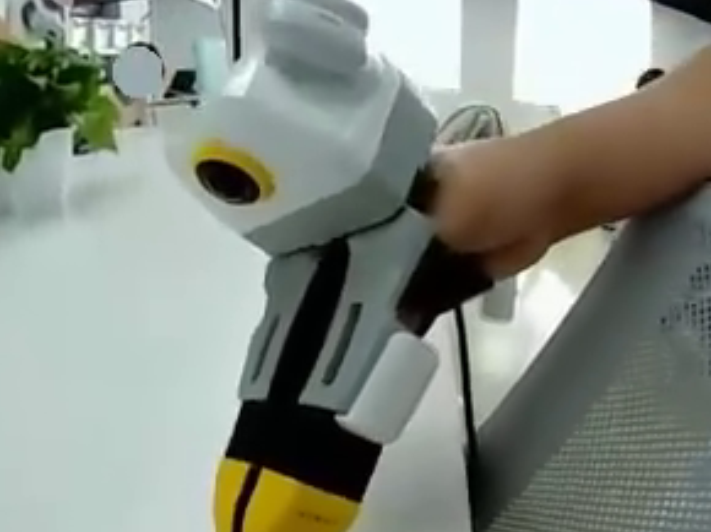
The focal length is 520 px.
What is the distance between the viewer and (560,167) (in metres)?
0.203

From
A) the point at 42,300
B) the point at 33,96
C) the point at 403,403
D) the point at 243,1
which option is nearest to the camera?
the point at 403,403

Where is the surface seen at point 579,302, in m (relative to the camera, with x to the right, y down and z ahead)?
(0.118, 0.015, 0.255)

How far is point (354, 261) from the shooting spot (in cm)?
16.7

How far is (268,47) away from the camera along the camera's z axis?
0.148m

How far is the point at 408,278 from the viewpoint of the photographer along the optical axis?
0.151 meters

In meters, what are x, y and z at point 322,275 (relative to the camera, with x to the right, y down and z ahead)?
(-0.012, 0.004, 0.189)

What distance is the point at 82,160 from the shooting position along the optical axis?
116.0 centimetres

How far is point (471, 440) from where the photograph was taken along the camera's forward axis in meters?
0.263

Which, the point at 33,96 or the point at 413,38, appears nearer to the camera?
the point at 33,96

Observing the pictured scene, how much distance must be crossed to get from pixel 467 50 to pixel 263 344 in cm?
596.8

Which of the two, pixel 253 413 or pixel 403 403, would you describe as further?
pixel 253 413

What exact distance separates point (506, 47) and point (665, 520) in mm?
6084

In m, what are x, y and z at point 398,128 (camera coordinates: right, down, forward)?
(0.014, -0.043, 0.159)

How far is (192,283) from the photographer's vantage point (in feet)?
1.529

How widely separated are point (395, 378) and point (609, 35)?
657.3cm

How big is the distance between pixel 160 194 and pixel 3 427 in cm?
59.1

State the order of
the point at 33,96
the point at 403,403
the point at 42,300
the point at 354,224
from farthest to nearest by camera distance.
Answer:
the point at 33,96 → the point at 42,300 → the point at 354,224 → the point at 403,403

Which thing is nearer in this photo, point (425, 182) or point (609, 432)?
point (425, 182)

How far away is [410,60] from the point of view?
5483mm

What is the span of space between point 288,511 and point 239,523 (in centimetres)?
2.9

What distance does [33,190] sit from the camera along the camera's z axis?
68.3cm

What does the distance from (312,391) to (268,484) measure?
3.1cm
